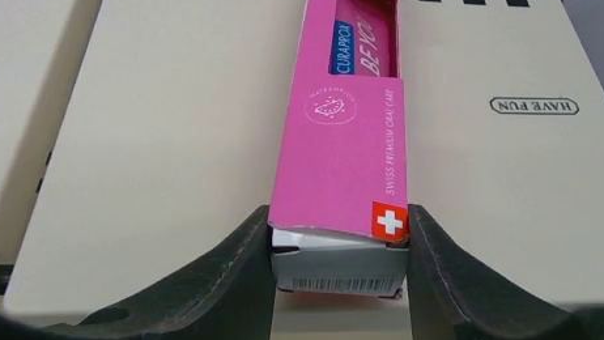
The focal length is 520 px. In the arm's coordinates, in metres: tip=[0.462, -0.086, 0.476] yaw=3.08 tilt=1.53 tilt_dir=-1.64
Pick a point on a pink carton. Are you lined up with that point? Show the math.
Pink carton: pixel (337, 211)
Spot straight below the gripper: (342, 217)
Error right in the picture ~ -0.003 m
Error up in the picture ~ -0.009 m
Picture right, in the arm's axes = (cos(yaw), sin(yaw)) = (cos(3.08), sin(3.08)) = (-0.998, 0.062)
Picture up, in the arm's axes = (-sin(yaw), cos(yaw)) = (-0.062, -0.998)
Move = error right * picture right + error up * picture up = -0.003 * (-0.998, 0.062) + (-0.009) * (-0.062, -0.998) = (0.004, 0.009) m
Goal = tip + move = (0.462, -0.086) + (0.004, 0.009) = (0.466, -0.077) m
Distance to move = sqrt(0.004**2 + 0.009**2) = 0.010 m
Lined up (within 0.02 m)? 0.010 < 0.02, so yes
